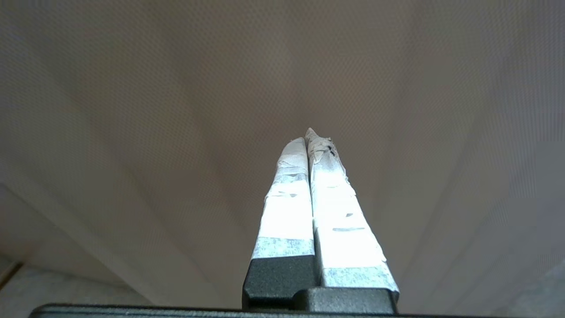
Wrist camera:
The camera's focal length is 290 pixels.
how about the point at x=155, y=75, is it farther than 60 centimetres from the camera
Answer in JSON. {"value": false}
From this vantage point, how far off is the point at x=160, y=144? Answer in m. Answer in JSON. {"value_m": 0.329}
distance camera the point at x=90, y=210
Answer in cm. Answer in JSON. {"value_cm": 49.6}
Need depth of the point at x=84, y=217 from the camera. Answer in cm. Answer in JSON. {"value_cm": 52.5}
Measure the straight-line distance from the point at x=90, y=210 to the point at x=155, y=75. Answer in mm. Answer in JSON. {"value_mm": 363}
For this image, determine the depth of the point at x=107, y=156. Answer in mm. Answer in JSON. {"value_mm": 367}
